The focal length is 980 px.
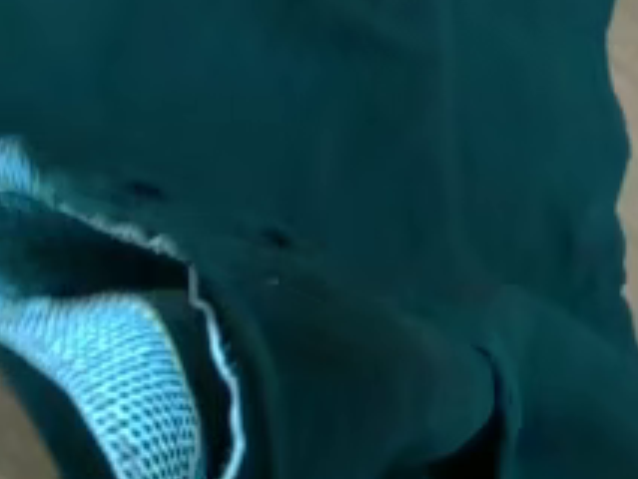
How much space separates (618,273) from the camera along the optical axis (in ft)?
1.982

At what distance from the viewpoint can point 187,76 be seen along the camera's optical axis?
1.367 feet

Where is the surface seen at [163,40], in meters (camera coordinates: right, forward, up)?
(-0.067, 0.412, 0.085)

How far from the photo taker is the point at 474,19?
543 millimetres

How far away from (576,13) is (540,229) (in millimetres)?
137

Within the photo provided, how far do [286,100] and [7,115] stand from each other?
0.137 m

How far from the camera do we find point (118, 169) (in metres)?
0.386

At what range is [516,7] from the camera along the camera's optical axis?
56.8cm

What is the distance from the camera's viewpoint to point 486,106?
0.544m

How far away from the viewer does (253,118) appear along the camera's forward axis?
1.430 feet

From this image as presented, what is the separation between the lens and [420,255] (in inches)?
19.44

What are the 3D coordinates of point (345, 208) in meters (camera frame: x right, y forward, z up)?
(0.011, 0.467, 0.015)

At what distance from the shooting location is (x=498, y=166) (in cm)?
54.6

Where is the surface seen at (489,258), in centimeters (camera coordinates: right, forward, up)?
(8.9, 53.7, -1.0)

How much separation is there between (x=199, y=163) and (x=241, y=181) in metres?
0.022
